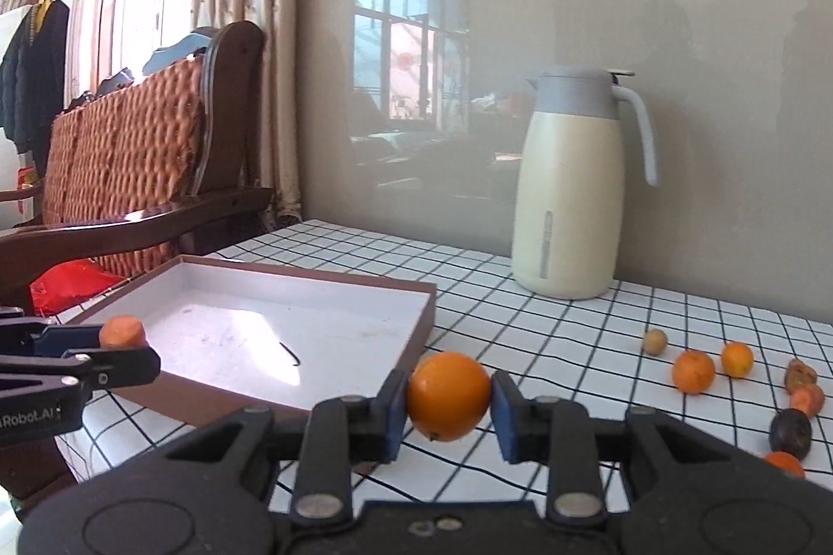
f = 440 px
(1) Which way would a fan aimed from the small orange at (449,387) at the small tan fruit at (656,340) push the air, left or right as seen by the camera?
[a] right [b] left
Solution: [a]
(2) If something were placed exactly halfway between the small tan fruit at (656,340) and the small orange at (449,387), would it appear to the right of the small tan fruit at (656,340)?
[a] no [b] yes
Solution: [a]
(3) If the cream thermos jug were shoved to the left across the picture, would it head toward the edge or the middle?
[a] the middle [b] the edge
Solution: [a]
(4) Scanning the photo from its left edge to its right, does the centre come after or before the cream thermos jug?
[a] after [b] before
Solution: [b]
